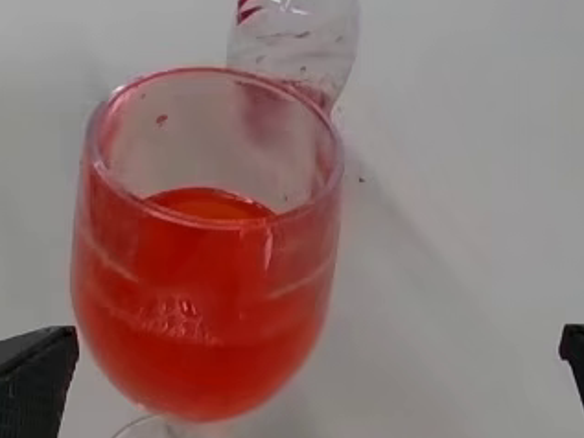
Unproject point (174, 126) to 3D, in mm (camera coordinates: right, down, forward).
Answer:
(-32, -25, 199)

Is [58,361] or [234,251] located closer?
[58,361]

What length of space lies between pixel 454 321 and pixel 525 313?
1.64 inches

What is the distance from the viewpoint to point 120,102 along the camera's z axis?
0.18 metres

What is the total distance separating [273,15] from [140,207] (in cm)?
20.3

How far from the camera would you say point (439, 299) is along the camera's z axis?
1.225ft

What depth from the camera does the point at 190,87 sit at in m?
0.20

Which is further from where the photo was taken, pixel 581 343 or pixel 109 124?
pixel 109 124

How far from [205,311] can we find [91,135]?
0.05m

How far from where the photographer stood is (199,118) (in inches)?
7.96

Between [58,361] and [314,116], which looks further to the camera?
[314,116]

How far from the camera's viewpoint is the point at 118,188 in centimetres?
16.2

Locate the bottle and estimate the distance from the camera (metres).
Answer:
(299,13), 0.339 metres

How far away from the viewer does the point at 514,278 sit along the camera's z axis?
1.297 feet

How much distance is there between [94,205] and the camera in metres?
0.17

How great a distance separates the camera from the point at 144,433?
0.944 ft

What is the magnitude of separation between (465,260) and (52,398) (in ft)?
1.09

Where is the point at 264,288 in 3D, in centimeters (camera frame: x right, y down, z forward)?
(-0.7, 1.6, 16.9)

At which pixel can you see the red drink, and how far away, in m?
[198,308], 0.165 m
